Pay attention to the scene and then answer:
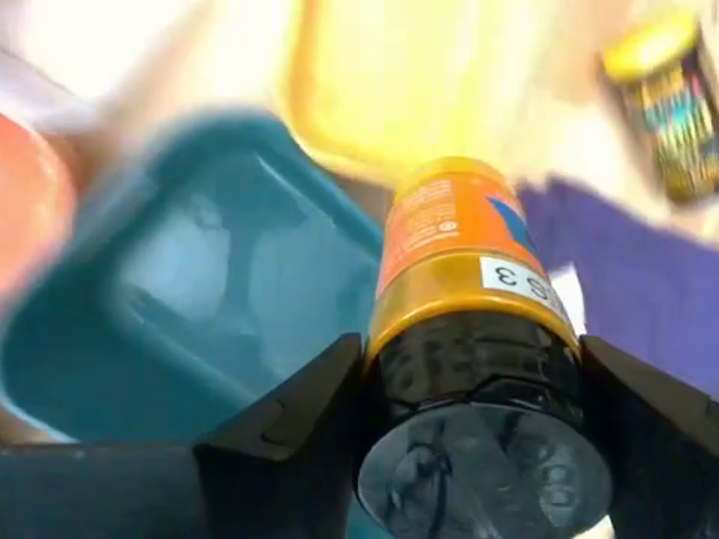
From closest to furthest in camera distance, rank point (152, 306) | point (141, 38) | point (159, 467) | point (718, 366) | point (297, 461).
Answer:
point (159, 467), point (297, 461), point (141, 38), point (152, 306), point (718, 366)

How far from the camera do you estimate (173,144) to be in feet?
0.60

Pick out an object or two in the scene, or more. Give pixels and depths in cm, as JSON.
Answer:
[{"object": "orange-label jar", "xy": [462, 256], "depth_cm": 9.7}]

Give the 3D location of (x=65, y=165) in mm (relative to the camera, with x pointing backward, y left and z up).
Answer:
(-235, 133, 47)

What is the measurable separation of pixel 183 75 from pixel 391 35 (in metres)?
0.10

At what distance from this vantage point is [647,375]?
0.256 ft

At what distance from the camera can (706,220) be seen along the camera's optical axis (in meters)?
0.32

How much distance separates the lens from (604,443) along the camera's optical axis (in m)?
0.08

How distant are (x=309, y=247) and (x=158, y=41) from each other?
0.389ft

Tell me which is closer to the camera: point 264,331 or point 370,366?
point 370,366

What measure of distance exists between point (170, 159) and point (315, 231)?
3.36 inches

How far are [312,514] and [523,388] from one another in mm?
36

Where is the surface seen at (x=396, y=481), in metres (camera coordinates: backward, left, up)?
(-0.075, -0.006, -0.033)

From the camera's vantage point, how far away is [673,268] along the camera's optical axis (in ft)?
1.05

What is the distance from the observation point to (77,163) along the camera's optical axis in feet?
0.79

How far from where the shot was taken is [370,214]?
270mm

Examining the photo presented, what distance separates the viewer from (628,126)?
291mm

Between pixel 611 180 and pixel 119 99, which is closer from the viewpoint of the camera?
pixel 119 99
